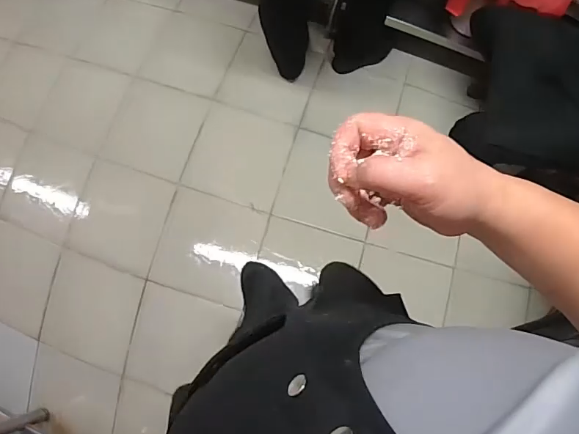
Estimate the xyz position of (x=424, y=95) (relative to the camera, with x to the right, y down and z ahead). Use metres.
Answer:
(0.460, -0.426, 1.483)

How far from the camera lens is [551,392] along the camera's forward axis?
15.8cm

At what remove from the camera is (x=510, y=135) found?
99.8 cm

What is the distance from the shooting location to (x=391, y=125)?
12.21 inches

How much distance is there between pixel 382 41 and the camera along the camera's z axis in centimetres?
135.6

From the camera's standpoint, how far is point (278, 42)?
128.0 centimetres

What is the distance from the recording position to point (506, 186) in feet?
0.977

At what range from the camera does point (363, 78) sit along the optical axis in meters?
1.526

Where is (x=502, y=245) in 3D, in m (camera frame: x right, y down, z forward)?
(0.156, 0.022, 0.305)

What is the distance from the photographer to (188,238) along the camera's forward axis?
1293 mm

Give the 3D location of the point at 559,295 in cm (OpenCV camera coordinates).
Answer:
(20.0, 6.3, 29.3)

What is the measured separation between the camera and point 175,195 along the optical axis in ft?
4.389
